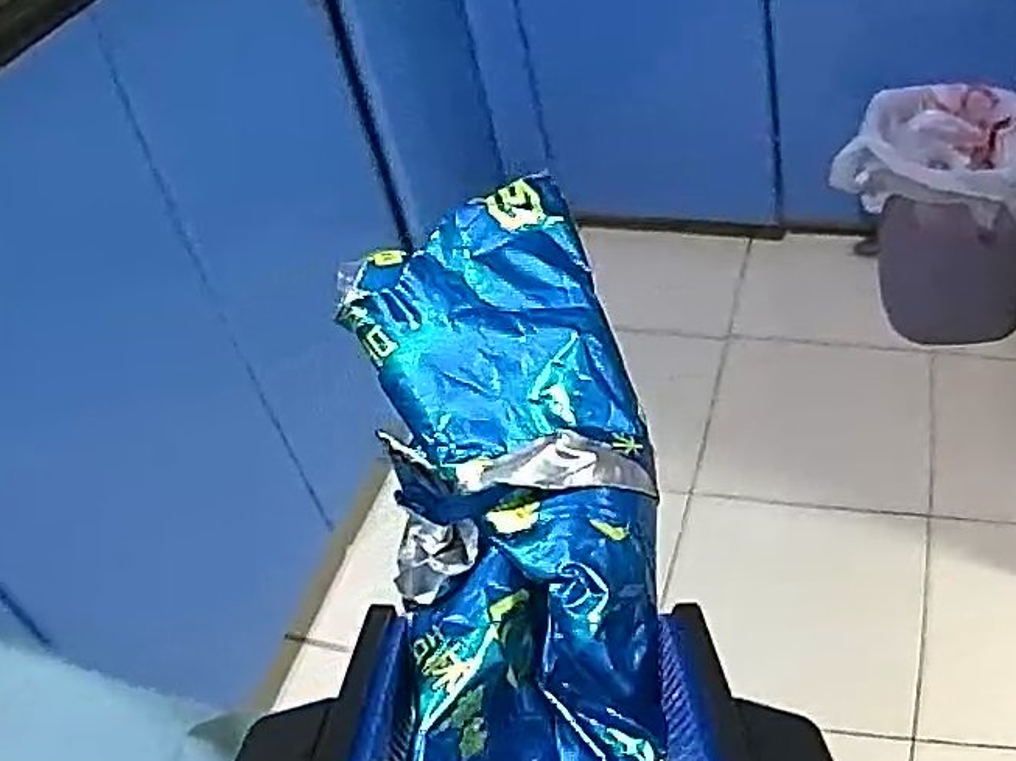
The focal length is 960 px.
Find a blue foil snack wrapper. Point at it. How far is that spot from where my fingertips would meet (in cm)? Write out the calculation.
Where the fingertips would meet: pixel (526, 665), depth ≈ 13.1 cm
Blue foil snack wrapper: pixel (528, 461), depth ≈ 11.6 cm
Forward = object depth − fingertip depth = 11.6 − 13.1 = -1.5 cm
Right of the fingertips ≈ 0.0 cm
Down from the fingertips ≈ -2.9 cm
Straight-line distance = √(forward² + right² + down²) = √((-1.5)² + 0.0² + (-2.9)²) = 3.3 cm
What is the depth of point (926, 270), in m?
1.209
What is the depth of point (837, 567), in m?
1.062
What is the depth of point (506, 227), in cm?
13.0
